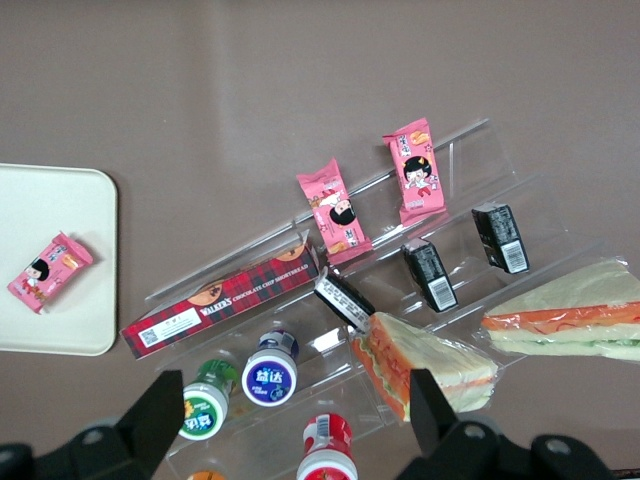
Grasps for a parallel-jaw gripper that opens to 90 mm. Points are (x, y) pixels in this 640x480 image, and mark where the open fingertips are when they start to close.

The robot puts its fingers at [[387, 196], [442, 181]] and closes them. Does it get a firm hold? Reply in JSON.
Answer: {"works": true}

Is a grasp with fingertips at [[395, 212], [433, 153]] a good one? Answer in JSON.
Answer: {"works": false, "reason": "blocked"}

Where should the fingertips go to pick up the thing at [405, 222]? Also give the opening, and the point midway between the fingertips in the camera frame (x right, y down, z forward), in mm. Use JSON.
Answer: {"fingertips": [[385, 180], [438, 167]], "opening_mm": 69, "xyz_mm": [112, -85, 493]}

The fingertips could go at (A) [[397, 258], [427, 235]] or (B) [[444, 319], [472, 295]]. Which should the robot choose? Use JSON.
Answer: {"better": "A", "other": "slips"}

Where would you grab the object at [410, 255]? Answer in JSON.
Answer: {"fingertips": [[406, 283], [447, 264]]}

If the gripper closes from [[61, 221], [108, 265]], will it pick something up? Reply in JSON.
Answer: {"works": false, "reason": "off_balance"}

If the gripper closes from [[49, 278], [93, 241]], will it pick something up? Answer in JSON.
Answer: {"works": false, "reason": "finger_hits_object"}

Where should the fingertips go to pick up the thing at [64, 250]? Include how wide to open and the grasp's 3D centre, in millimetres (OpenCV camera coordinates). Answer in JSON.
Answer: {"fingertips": [[40, 246], [85, 291]], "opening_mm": 88, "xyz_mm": [-365, 40, 534]}

